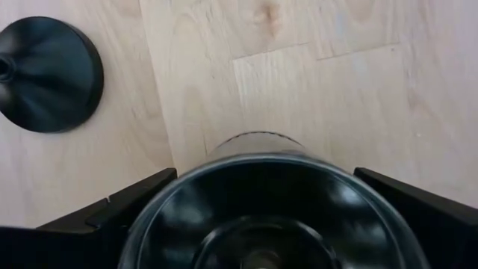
Question: Work out how far the gripper fingertips are from the rounded shiny holder at pixel (272, 205). Answer in cm. A rough figure will do.
Answer: 2 cm.

